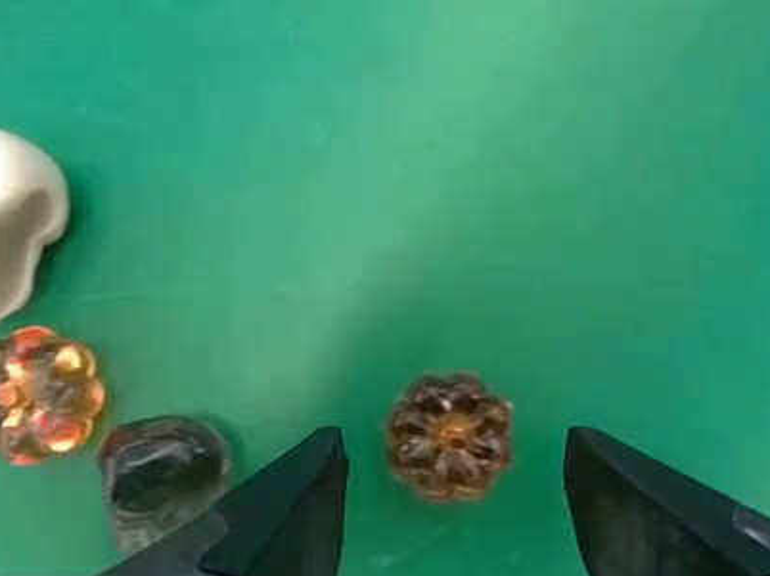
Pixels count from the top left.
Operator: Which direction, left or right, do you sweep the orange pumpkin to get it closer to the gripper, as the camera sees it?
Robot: right
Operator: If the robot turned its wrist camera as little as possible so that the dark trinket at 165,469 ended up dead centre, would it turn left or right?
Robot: left
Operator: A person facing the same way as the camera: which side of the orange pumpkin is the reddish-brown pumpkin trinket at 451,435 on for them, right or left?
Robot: right
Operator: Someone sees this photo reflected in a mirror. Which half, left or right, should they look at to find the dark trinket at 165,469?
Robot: right
